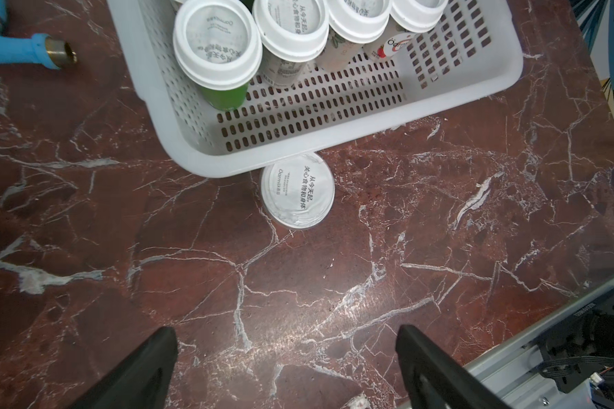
**Question:** Does the yogurt cup located at (216, 33) have to be shifted right or left in the frame to come in line with the gripper?
**Answer:** right

**Question:** Moving the basket located at (459, 62) horizontally to reach the yogurt cup located at (216, 33): right or left?
**Answer:** left

**Question:** Considering only vertical motion in the image, which direction moves the gripper away from the yogurt cup located at (216, 33)?
**Answer:** down

